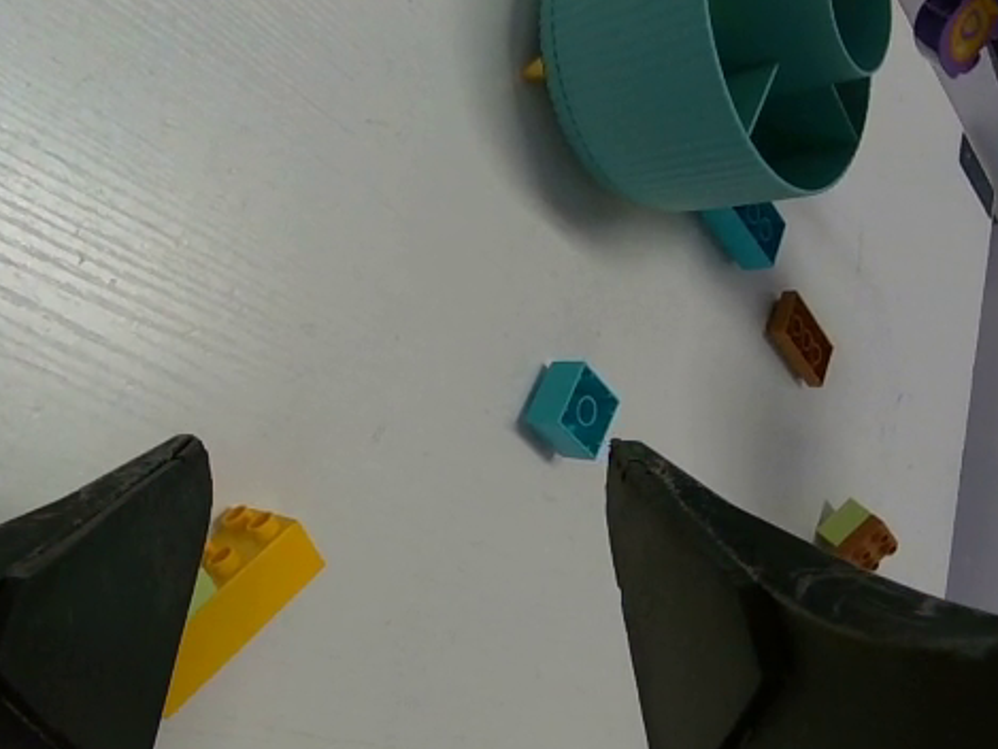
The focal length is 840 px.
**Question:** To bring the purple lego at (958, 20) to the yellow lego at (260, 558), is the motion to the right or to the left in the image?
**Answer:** Left.

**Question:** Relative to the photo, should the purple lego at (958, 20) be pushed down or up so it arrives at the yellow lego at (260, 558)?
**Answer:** Down.

